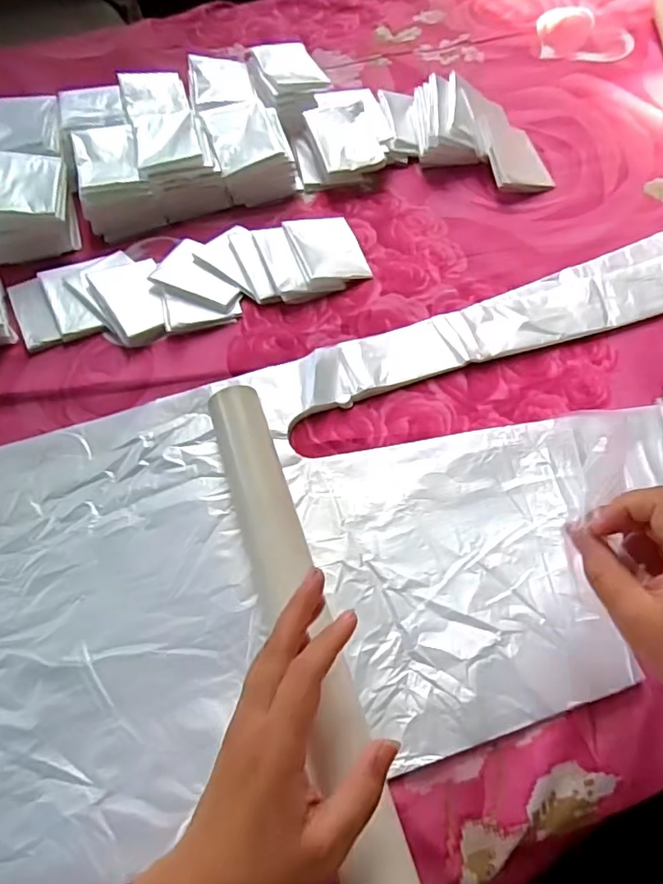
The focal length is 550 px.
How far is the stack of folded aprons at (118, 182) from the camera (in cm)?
55.0
